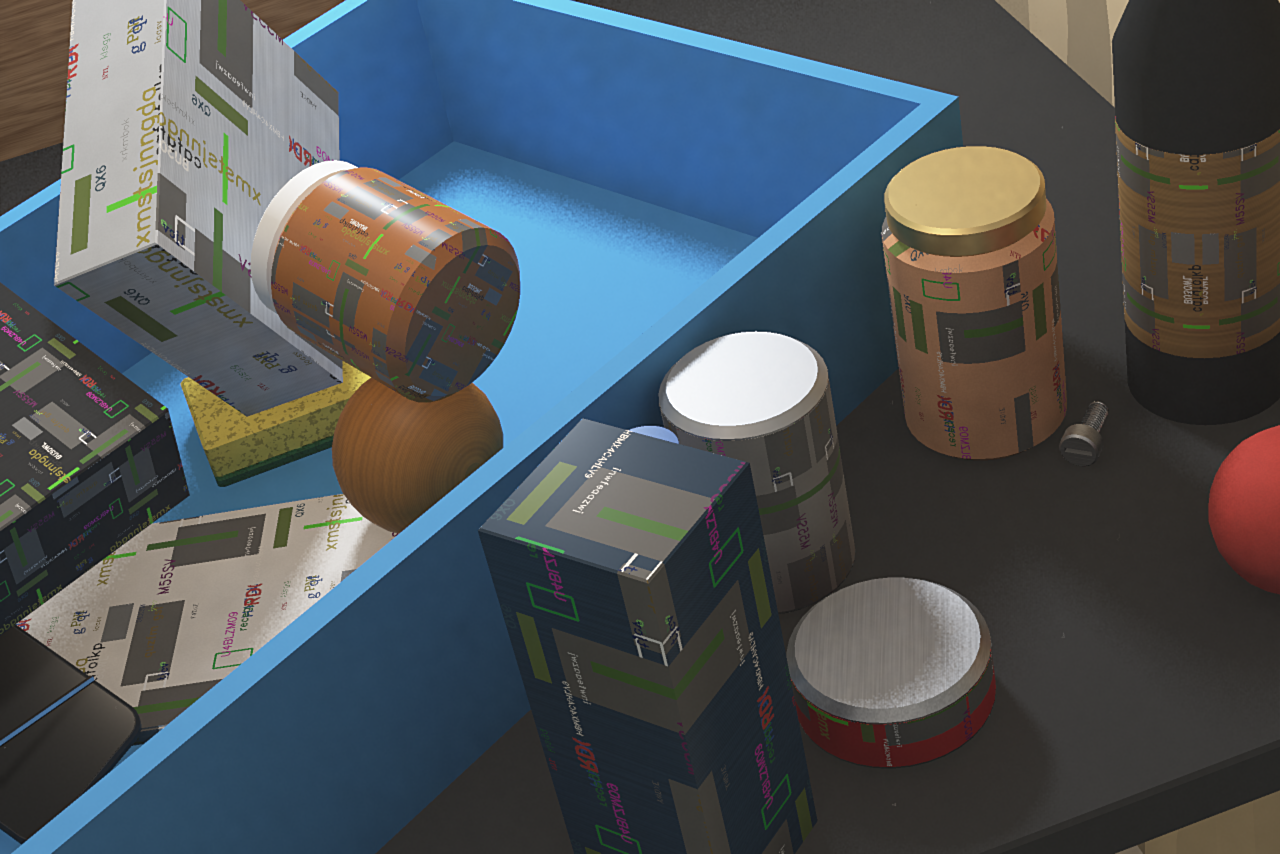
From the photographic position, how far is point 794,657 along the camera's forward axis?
880mm

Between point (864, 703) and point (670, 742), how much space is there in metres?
0.13

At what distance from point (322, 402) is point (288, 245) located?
15.1 centimetres

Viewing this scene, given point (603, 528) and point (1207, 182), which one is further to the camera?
point (1207, 182)

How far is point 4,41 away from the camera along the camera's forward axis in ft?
4.56

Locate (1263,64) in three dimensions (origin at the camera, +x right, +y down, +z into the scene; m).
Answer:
(0.262, -0.152, 0.890)

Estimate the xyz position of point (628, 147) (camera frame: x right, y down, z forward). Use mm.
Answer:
(-7, -162, 1223)

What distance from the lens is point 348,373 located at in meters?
1.11

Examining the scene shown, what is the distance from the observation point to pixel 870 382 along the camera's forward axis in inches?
41.86

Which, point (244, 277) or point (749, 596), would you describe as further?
point (244, 277)

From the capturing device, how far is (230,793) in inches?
31.80

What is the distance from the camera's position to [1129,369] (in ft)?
3.36

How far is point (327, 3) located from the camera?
1.44 m

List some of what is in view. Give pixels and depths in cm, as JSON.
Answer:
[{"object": "jar", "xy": [975, 302], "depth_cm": 94.7}, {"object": "box", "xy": [188, 186], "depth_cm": 99.4}]

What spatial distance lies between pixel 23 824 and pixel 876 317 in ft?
1.53

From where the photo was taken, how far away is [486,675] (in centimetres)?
90.3

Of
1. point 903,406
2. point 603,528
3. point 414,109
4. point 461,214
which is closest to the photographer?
point 603,528

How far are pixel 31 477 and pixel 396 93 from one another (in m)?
0.45
